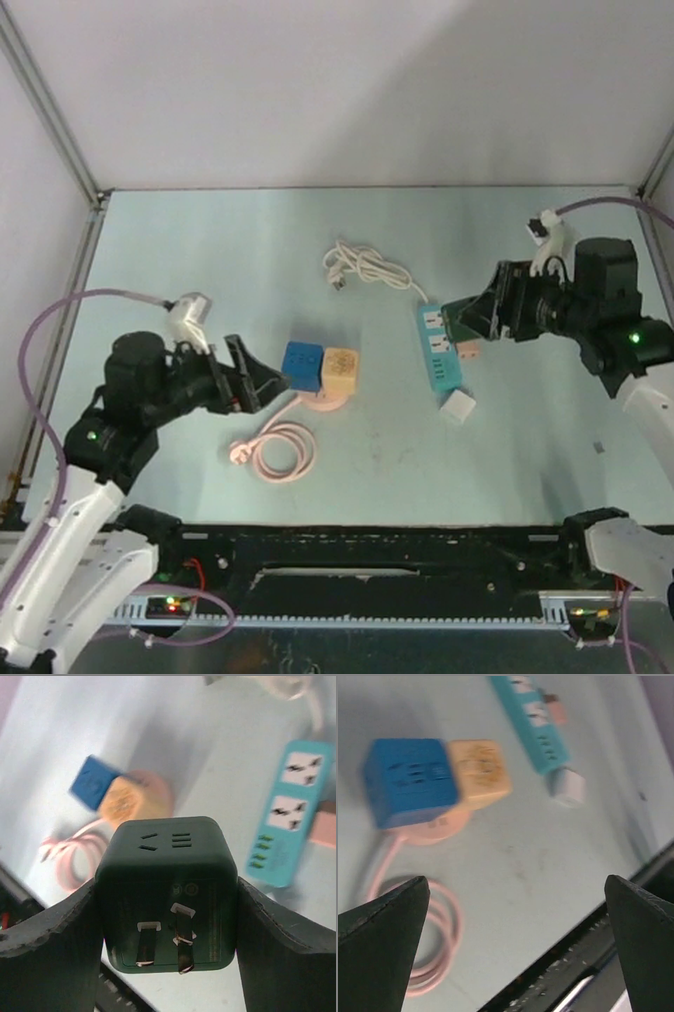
- How far apart sideways are the gripper tips and the blue cube at (408, 781), and in what direction?
- 3.3 in left, more or less.
- Depth estimate for the blue cube at (408, 781), please.
- About 9.1 in from the camera.
